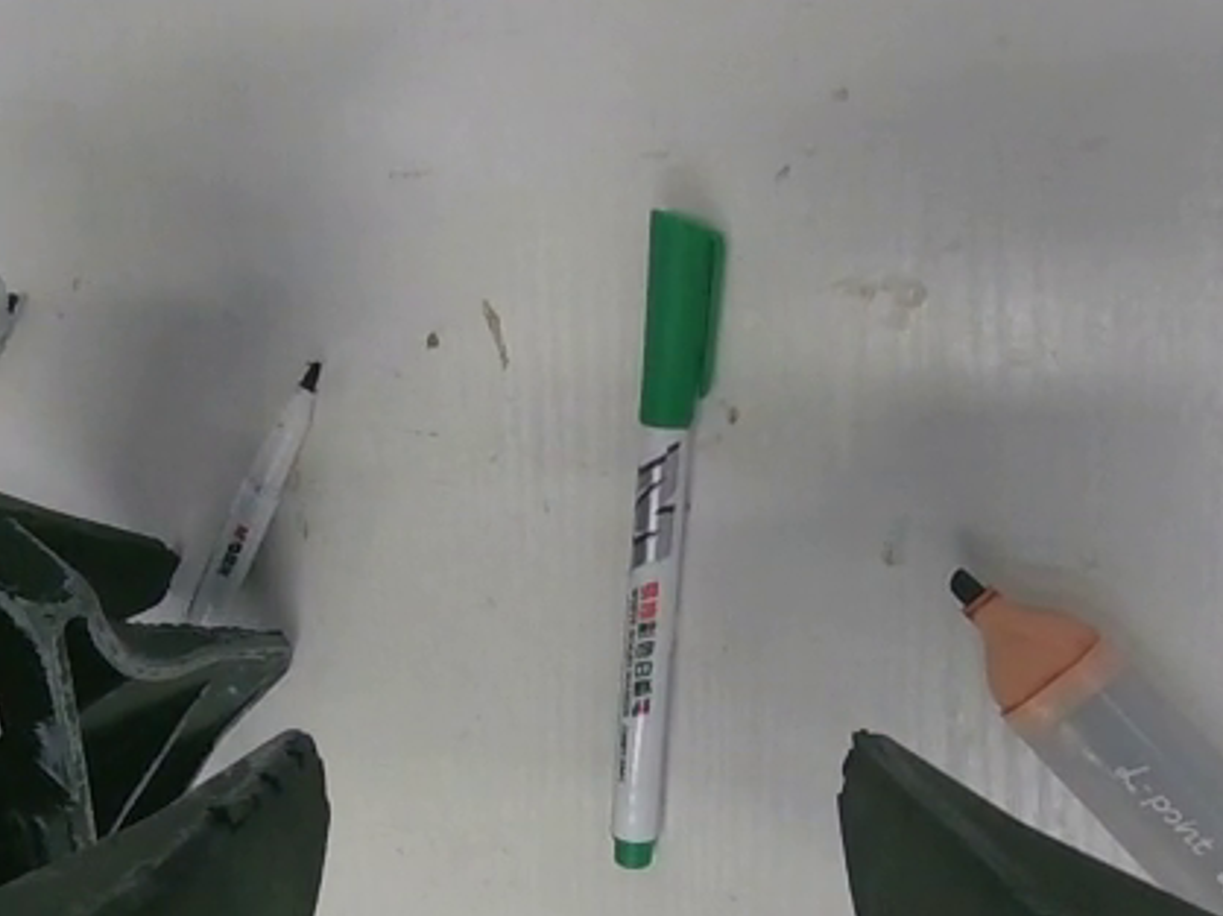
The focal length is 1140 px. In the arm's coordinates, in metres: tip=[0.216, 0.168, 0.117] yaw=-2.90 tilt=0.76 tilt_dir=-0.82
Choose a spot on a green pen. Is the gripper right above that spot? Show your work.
Green pen: pixel (686, 247)
Spot straight below the gripper: (788, 604)
Gap right in the picture ≈ -0.020 m
Gap up in the picture ≈ 0.071 m
Picture right, in the arm's axes = (cos(yaw), sin(yaw)) = (cos(-2.90), sin(-2.90)) = (-0.971, -0.239)
Picture up, in the arm's axes = (-sin(yaw), cos(yaw)) = (0.239, -0.971)
Move = gap right · picture right + gap up · picture up = -0.020 · (-0.971, -0.239) + 0.071 · (0.239, -0.971) = (0.036, -0.064) m
Goal = tip + move = (0.216, 0.168) + (0.036, -0.064) = (0.252, 0.104) m
Length of the move = √(0.036² + (-0.064)²) = 0.073 m
Lined up (within 0.02 m)? 0.073 ≥ 0.02, so no
